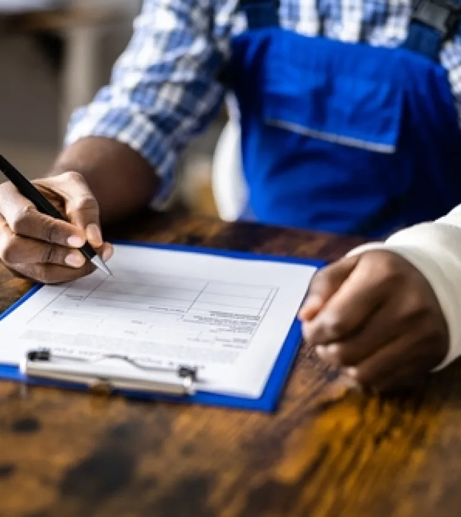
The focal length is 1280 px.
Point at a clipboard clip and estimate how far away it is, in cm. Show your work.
Position in the image: (110, 381)
Endpoints: (19, 364), (195, 383)
Size in pixels = √((195 − 19)² + (383 − 364)²) = 177 px
Actual size ≈ 13.0 cm
Depth = focal length × actual size / size in pixels = 1280 × 13.0 / 177 = 94.0 cm
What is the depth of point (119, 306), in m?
1.061
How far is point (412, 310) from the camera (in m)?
0.930
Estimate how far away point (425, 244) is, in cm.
98.5
